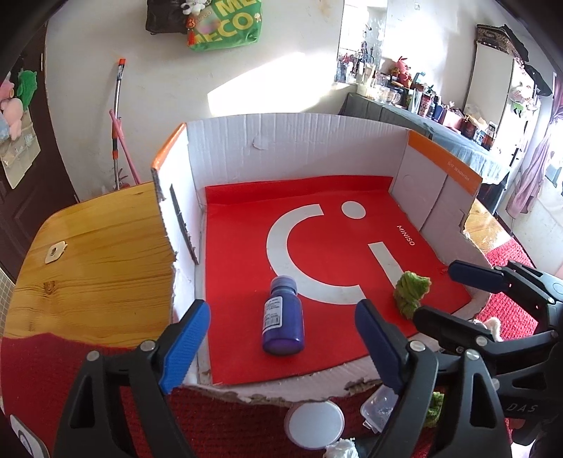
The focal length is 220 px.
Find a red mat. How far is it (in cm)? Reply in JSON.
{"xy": [316, 197], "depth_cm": 27.4}
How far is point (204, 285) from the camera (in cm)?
18.1
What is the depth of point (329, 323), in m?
0.161
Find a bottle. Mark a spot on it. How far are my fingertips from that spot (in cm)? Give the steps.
Where the fingertips would meet: pixel (281, 300), depth ≈ 13.1 cm
Bottle: pixel (283, 321), depth ≈ 13.2 cm
Forward = object depth − fingertip depth = 13.2 − 13.1 = 0.1 cm
Right of the fingertips ≈ 0.1 cm
Down from the fingertips ≈ 1.4 cm
Total distance = √(forward² + right² + down²) = √(0.1² + 0.1² + 1.4²) = 1.4 cm
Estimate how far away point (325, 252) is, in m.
0.216
